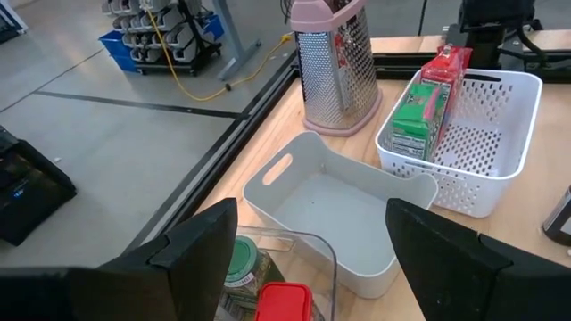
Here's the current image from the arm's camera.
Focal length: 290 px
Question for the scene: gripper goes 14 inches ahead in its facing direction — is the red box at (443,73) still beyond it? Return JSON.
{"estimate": false}
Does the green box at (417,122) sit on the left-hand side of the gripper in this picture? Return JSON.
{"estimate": false}
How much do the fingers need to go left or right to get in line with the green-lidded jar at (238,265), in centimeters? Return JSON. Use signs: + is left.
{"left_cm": 5.4}
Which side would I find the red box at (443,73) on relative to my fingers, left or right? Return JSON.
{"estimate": "right"}
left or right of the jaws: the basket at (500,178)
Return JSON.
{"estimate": "right"}
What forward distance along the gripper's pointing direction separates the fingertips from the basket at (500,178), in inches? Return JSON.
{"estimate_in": 6.6}
